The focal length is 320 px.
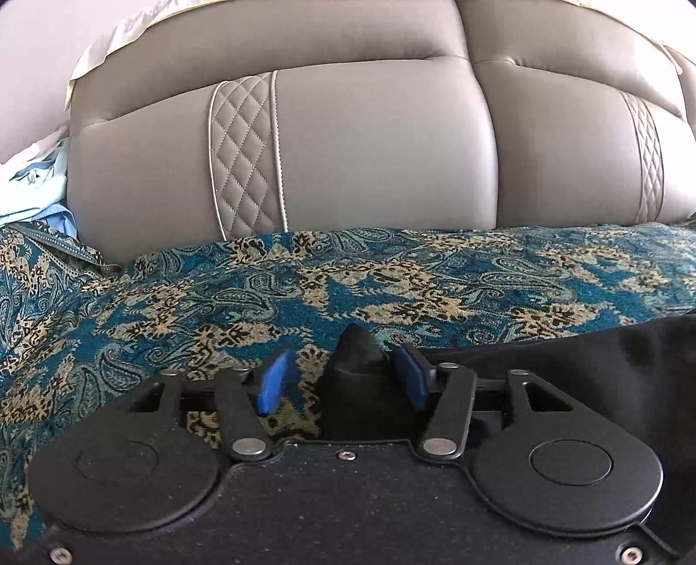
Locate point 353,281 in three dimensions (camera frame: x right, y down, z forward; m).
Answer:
(0.005, 0.005, 0.267)

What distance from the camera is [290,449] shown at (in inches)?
2.37

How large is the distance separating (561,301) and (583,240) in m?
0.166

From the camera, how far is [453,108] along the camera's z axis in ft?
1.179

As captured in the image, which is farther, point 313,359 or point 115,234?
point 115,234

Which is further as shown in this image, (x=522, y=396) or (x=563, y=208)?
(x=563, y=208)

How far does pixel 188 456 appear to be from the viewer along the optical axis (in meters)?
0.052

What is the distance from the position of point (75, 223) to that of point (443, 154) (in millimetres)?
550

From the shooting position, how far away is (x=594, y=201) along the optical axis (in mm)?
381

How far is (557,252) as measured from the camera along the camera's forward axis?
28.1 centimetres

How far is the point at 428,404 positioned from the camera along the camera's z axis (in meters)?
0.095

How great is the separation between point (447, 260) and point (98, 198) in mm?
475

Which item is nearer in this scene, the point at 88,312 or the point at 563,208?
the point at 88,312

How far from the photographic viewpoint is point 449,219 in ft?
1.293

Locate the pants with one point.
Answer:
(357,365)

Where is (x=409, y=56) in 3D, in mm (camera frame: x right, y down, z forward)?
(87, -304, 370)

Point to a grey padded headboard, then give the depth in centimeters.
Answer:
[370,144], 35.7 centimeters

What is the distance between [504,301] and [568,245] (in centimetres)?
16.1

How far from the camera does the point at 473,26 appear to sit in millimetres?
363
